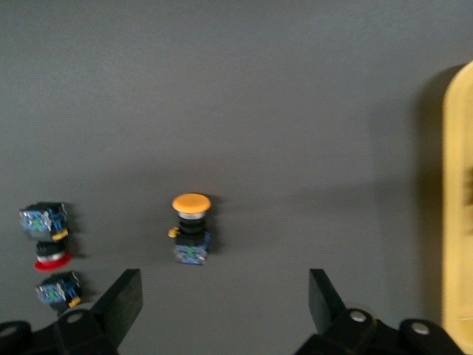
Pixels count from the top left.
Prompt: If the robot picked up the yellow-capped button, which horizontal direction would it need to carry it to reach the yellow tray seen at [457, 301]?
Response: Right

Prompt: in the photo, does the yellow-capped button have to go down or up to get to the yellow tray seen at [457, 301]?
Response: Down

